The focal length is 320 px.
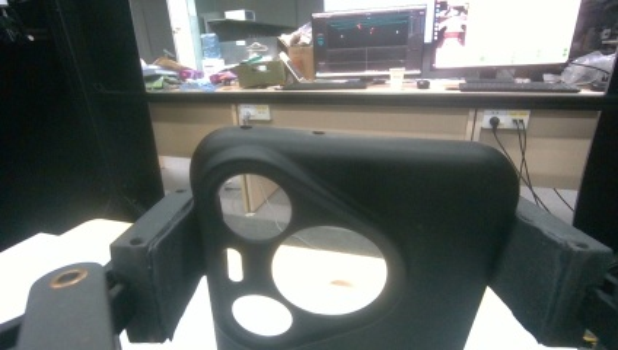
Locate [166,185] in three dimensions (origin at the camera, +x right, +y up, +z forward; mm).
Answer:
(-1108, -83, 2465)

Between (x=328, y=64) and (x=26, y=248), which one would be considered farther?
(x=328, y=64)

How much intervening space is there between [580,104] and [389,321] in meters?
1.22

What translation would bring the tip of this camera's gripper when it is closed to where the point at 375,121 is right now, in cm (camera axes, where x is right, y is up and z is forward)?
(31.7, 27.0, 145.0)

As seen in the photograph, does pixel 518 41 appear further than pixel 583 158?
Yes

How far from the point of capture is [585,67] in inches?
55.89

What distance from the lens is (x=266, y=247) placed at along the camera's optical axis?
0.08m

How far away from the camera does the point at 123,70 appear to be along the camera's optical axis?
4.278ft

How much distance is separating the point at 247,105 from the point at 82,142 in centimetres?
77.4

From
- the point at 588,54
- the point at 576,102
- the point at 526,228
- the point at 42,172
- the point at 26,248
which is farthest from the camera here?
the point at 588,54

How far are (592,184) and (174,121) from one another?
196.5cm

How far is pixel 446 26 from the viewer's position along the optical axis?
1616mm

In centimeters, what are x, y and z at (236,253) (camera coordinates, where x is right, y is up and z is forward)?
(-1.9, -2.1, 8.4)

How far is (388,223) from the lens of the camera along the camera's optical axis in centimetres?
7.8

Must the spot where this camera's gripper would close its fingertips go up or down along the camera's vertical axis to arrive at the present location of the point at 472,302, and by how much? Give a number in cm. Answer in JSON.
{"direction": "down", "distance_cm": 2.8}

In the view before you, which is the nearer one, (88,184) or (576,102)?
(576,102)

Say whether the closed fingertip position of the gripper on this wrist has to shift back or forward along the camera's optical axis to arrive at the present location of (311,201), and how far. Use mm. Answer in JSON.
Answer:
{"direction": "back", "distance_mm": 37}

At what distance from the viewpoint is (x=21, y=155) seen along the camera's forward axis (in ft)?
3.93

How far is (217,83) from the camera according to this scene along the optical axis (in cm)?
193.2

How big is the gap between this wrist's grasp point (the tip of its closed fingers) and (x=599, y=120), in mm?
1237

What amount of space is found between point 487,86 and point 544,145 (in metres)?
0.35

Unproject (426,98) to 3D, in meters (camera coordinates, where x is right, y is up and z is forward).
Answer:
(0.416, 0.273, 1.123)

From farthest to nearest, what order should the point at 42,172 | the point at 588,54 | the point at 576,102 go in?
the point at 588,54 → the point at 42,172 → the point at 576,102

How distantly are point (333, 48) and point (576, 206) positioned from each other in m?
1.35

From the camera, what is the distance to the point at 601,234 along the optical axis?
1065 mm

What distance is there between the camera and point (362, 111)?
1.56 metres
